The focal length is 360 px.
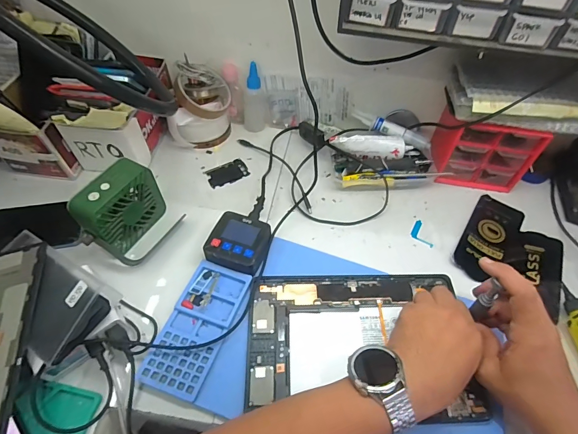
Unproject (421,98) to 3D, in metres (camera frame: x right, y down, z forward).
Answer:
(0.218, -0.194, 0.569)

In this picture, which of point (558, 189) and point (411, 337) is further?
point (558, 189)

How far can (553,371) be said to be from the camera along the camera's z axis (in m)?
0.305

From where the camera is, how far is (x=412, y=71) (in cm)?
54.4

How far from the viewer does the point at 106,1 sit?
1.852ft

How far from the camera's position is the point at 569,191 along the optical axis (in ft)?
1.750

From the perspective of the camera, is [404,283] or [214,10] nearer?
[404,283]

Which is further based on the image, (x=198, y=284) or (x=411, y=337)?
(x=198, y=284)

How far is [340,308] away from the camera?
1.410 ft

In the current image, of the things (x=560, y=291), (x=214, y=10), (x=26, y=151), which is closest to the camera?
(x=560, y=291)

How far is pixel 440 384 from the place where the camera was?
306 millimetres

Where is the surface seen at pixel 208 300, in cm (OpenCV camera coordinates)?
(-9.6, 10.0, 43.4)

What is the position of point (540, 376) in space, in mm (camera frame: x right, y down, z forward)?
(227, 144, 307)

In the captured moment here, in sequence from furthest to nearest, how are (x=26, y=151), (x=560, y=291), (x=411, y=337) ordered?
1. (x=26, y=151)
2. (x=560, y=291)
3. (x=411, y=337)

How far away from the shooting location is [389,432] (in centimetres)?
27.7

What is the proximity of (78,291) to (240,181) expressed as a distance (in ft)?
0.872

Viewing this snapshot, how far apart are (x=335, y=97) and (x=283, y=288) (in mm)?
338

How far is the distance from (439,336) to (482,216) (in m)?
0.280

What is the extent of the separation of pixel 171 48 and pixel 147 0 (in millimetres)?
75

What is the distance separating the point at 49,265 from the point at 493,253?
1.846 ft

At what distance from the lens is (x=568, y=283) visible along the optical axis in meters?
0.443

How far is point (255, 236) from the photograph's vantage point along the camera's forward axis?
0.457m

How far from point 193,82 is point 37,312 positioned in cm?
36.8
